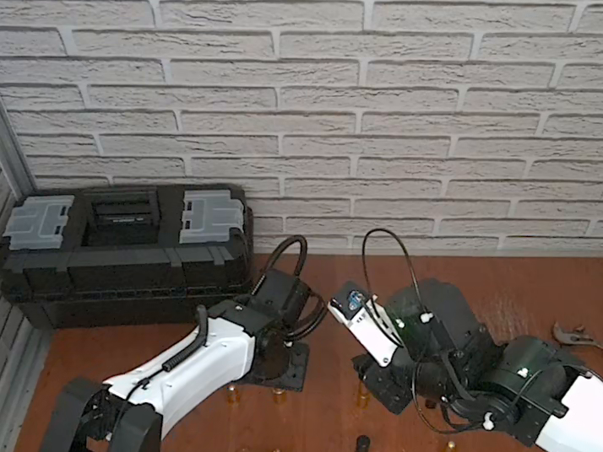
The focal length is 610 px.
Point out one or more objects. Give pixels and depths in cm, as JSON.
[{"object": "black plastic toolbox", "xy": [132, 253], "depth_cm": 98.3}]
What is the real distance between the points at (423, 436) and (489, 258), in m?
0.438
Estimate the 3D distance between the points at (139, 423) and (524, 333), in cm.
80.4
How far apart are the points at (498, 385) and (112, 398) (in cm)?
32.6
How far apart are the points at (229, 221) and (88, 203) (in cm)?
23.2
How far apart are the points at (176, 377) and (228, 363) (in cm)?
7.2
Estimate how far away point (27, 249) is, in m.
0.987
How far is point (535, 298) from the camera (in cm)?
116.4
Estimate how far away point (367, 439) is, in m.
0.886
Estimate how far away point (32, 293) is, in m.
1.007
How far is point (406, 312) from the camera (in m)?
0.537
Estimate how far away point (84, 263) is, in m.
0.987
